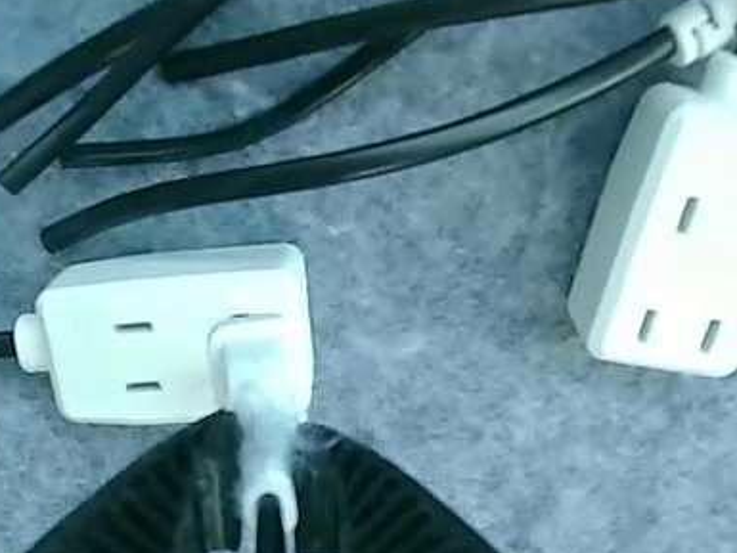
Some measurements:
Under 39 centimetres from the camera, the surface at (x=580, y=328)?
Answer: yes
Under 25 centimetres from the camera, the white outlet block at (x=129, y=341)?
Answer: yes
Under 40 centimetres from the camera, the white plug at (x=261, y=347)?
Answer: yes
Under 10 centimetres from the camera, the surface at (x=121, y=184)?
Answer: no
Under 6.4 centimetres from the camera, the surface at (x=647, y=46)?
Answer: no
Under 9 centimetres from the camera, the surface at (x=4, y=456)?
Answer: no
